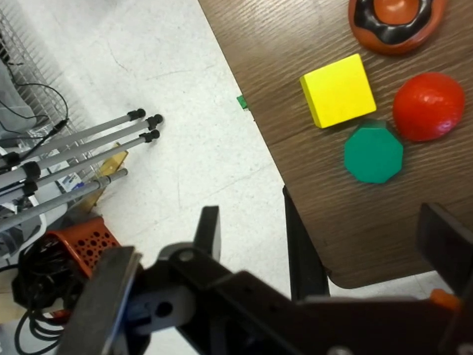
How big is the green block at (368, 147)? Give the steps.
Physical size ≈ 3.9 cm
Edge pixels: (354, 132), (394, 175)
Size in the image = sqrt((394 - 354)^2 + (175 - 132)^2) = 59 px
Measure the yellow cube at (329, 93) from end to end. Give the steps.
Physical size ≈ 4.3 cm
Edge pixels: (307, 101), (368, 81)
Size in the image = sqrt((368 - 307)^2 + (101 - 81)^2) = 64 px
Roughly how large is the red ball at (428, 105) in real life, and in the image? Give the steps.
Physical size ≈ 4.3 cm
Edge pixels: (428, 72), (428, 140)
Size in the image = 140 - 72 = 68 px
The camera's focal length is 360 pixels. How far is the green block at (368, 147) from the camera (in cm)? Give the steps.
Depth = focal length * physical size / size in the image = 360 * 3.9 / 59 = 23.8 cm
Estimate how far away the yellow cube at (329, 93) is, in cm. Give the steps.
Depth = focal length * physical size / size in the image = 360 * 4.3 / 64 = 24.2 cm
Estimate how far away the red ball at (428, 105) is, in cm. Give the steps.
Depth = focal length * physical size / size in the image = 360 * 4.3 / 68 = 22.8 cm
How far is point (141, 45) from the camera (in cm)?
109.4
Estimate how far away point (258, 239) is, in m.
1.139
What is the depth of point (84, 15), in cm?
112.9
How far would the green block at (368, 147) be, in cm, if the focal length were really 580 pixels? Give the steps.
Depth = focal length * physical size / size in the image = 580 * 3.9 / 59 = 38.3 cm
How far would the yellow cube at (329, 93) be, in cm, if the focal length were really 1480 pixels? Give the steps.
Depth = focal length * physical size / size in the image = 1480 * 4.3 / 64 = 99.4 cm
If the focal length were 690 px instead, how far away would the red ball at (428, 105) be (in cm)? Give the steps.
Depth = focal length * physical size / size in the image = 690 * 4.3 / 68 = 43.6 cm
